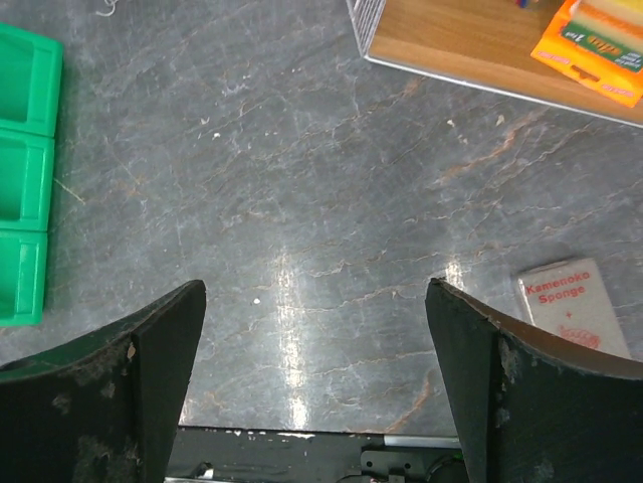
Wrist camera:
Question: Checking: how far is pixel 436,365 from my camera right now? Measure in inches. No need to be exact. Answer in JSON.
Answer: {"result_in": 16}

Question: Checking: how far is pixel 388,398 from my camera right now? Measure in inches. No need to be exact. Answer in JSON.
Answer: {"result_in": 17}

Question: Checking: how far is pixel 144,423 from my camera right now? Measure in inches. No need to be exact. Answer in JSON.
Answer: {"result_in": 4}

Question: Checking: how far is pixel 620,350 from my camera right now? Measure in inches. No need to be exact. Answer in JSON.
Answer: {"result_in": 14}

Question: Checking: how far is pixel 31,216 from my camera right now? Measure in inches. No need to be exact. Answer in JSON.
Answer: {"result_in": 19}

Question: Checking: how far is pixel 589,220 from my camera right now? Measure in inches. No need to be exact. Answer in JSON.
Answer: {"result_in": 15}

